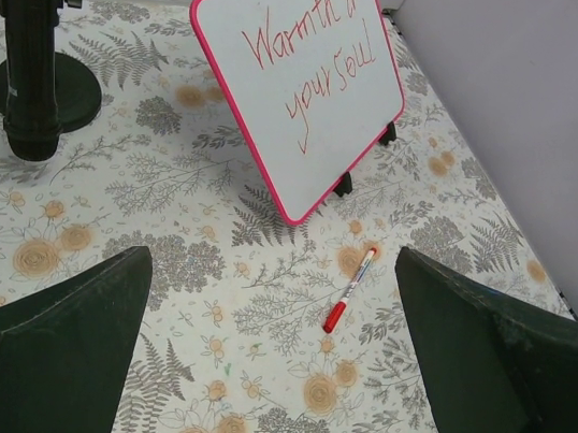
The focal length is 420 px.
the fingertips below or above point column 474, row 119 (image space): below
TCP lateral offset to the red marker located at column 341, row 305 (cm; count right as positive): 8
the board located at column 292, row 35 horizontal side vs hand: right
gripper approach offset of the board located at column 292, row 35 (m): 0.40
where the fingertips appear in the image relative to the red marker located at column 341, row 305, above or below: above
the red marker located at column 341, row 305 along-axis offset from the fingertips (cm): 15
